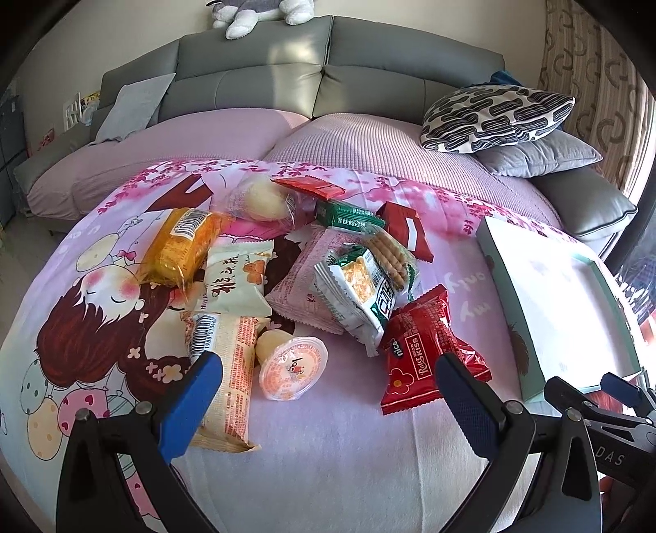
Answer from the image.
How far does the camera sit from the jelly cup at column 294, row 367 (centimetres)? Leave out the unit. Answer: 14.5
The jelly cup at column 294, row 367 from the red Rose Kiss packet at column 426, row 352, distance (centimetres)? Leave out the unit. Answer: 8.1
Along the viewing direction, how far away is the grey sofa at column 262, row 78 (centimetres)? Leave out the unit. Answer: 72.5
Find the distance between the patterned cushion at column 496, row 119 and the camera. Use centimetres. Leave out the unit. Answer: 37.4
Any idea how far the patterned cushion at column 496, row 119 is from the long cream packet at column 231, row 369 (centimetres)? Leave out the unit. Answer: 64.3
What depth does the camera see the red Rose Kiss packet at column 426, row 352 at (centimetres)? Leave out the unit. Answer: 14.1
